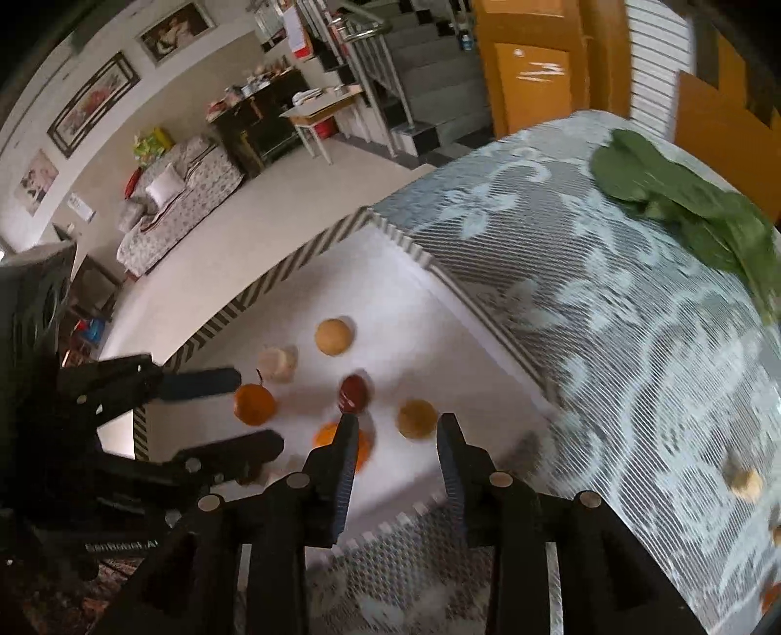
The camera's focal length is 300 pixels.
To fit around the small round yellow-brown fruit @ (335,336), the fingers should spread 0.027 m.
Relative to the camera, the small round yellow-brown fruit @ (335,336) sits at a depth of 0.219 m.
